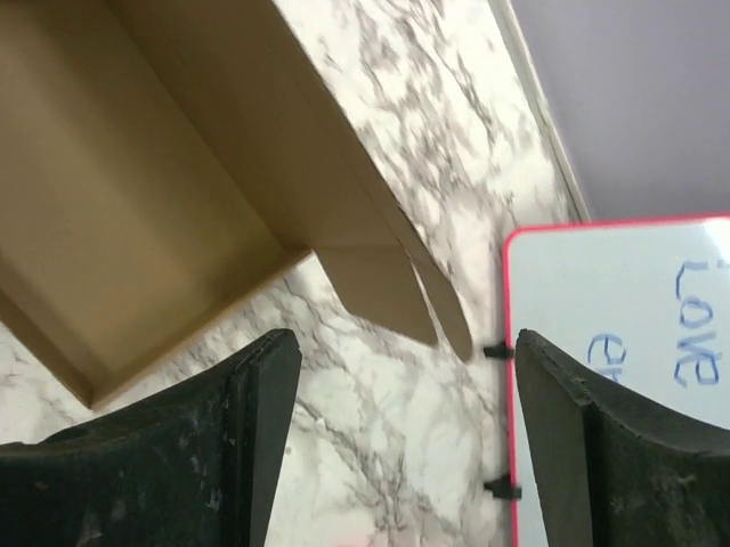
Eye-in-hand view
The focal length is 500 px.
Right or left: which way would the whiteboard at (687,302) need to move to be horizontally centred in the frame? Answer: Left.
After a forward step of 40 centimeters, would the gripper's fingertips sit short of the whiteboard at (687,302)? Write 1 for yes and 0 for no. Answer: 0
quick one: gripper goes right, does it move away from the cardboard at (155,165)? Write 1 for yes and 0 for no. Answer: 1
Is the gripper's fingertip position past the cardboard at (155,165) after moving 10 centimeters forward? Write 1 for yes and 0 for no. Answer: 0
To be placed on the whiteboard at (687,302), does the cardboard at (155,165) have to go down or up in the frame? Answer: Down.
